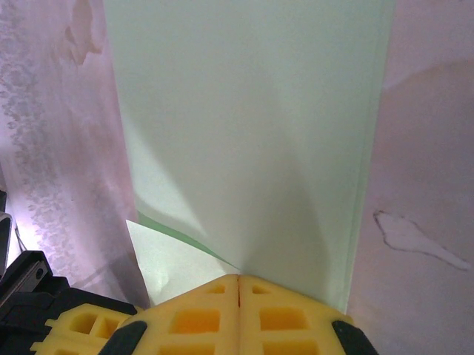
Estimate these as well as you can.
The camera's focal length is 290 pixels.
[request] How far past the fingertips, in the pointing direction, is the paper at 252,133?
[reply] 0.005m
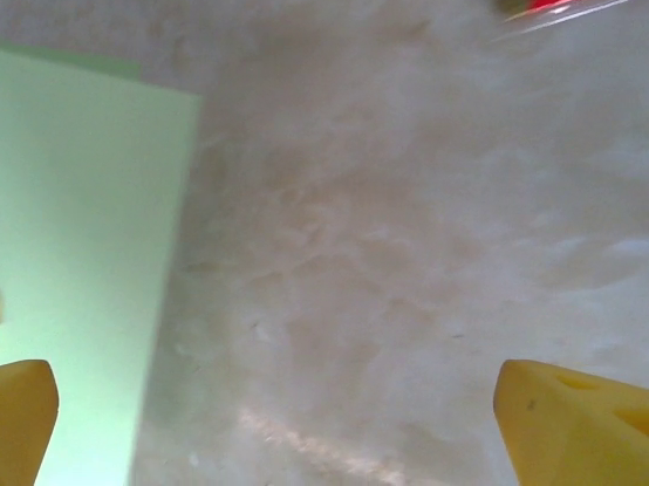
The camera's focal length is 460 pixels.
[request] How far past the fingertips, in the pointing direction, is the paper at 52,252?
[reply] 0.081m
